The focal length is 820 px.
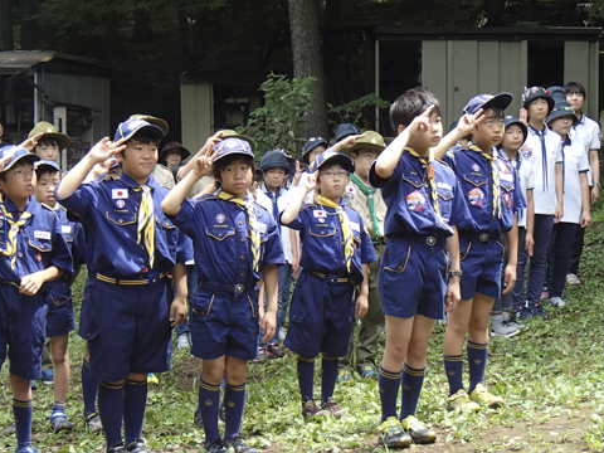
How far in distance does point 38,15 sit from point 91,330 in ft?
59.3

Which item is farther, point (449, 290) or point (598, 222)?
point (598, 222)

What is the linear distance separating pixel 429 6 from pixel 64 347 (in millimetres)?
23739

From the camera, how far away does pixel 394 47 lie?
18.8 meters

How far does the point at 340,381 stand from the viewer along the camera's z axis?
731 cm

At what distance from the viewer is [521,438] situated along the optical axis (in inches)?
196

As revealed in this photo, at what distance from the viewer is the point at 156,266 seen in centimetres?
524

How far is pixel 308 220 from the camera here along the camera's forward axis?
20.8 feet

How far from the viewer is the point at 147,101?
25890 millimetres

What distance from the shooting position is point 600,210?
13.9 metres

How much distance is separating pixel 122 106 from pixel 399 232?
862 inches

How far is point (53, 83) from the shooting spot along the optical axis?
18885 millimetres

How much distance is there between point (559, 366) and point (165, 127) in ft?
12.8

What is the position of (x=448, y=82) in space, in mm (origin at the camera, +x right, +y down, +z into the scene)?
(3132, -3079, 17611)

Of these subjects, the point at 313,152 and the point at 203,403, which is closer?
the point at 203,403

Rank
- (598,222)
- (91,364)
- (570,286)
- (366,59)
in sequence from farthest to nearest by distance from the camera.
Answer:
(366,59)
(598,222)
(570,286)
(91,364)

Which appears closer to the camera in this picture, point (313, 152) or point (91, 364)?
point (91, 364)

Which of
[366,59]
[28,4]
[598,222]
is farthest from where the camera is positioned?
[28,4]

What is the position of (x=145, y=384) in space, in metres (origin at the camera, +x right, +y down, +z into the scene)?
(-1.05, 1.06, 5.46)

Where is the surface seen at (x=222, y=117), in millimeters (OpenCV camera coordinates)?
(-2020, -2751, 20725)

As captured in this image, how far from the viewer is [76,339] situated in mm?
10543

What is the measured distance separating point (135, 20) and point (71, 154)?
35.6 feet

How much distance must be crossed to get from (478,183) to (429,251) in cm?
96
